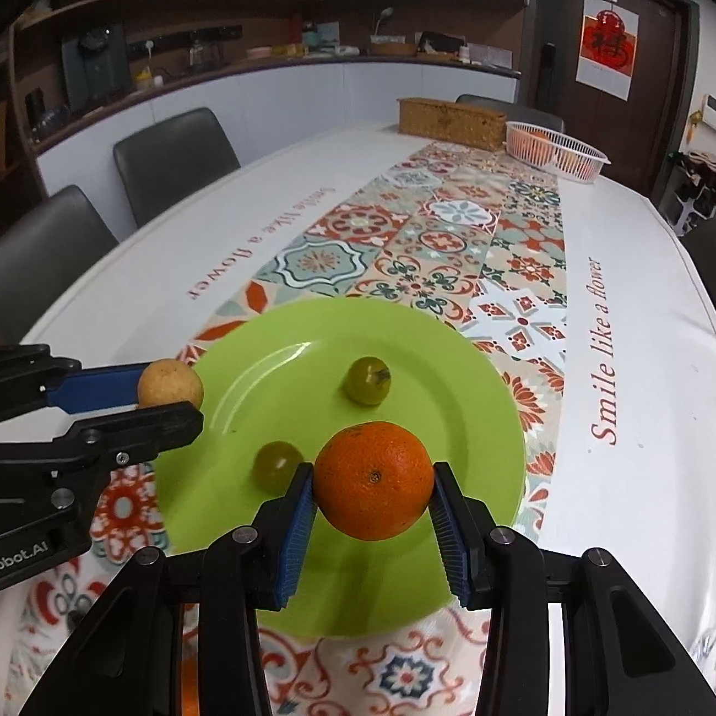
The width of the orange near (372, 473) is 3.9 centimeters.
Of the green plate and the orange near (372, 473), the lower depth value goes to the orange.
